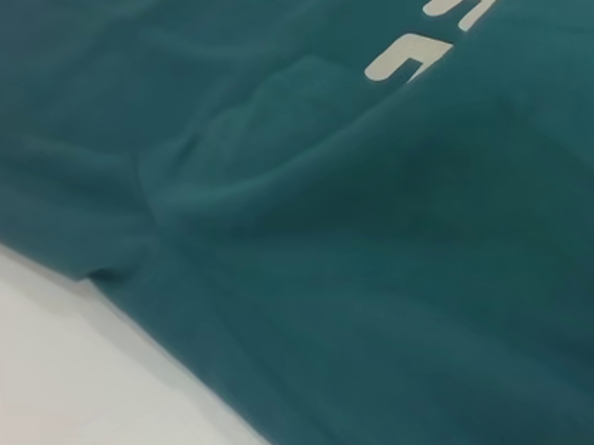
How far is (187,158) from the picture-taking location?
0.352 m

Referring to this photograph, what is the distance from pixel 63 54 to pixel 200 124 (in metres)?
0.101

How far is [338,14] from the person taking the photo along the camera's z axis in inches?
15.10

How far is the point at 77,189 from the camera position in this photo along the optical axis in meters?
0.363

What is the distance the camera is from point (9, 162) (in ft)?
1.274

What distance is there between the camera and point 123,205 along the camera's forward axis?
348 millimetres

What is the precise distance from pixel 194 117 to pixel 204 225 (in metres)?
0.068

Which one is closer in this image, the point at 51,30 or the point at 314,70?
the point at 314,70

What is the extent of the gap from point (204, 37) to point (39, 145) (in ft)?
0.286

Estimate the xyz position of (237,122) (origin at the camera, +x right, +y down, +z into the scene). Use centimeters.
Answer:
(-2.4, -4.1, 35.5)

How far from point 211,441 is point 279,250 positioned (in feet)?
0.241

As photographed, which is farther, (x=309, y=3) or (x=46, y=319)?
(x=309, y=3)

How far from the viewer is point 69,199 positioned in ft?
1.184

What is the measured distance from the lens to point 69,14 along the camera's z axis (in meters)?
0.445

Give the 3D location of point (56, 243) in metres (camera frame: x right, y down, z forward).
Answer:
(-0.093, 0.008, 0.345)

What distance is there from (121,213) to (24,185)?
0.058 meters

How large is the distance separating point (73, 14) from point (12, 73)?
1.71 inches

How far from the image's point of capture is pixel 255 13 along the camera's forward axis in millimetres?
401

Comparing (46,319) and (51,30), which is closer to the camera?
(46,319)

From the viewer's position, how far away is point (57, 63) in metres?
0.421

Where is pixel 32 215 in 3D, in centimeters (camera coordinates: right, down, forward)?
(-10.8, -0.3, 36.2)
